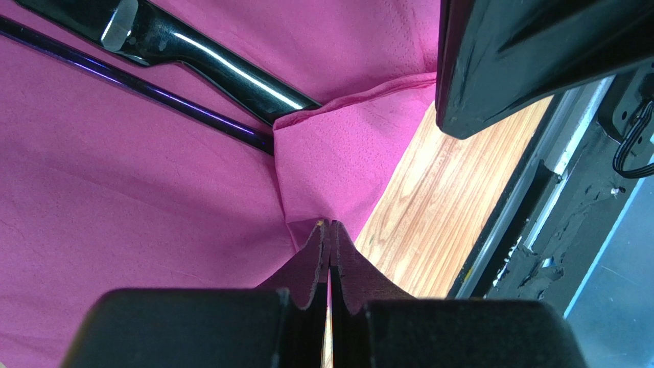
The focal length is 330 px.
Depth check: is the spot at (157, 133) in front of the spot at (627, 82) from the camera's point of view? Return JSON.
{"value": true}

How far is the paper napkin seen at (115, 191) away from the spot at (157, 133) in cm? Return JSON.
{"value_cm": 2.4}

Distance from camera to the spot at (564, 260) minus distance to the spot at (493, 244): what is it in cm? Return JSON.
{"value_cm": 3.7}

Distance between the spot at (493, 244) and the spot at (215, 175) please
[cm] Return JSON.
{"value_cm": 19.2}

What's the depth of the paper napkin seen at (115, 191) in this frame in cm? Return JSON.
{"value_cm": 11.1}

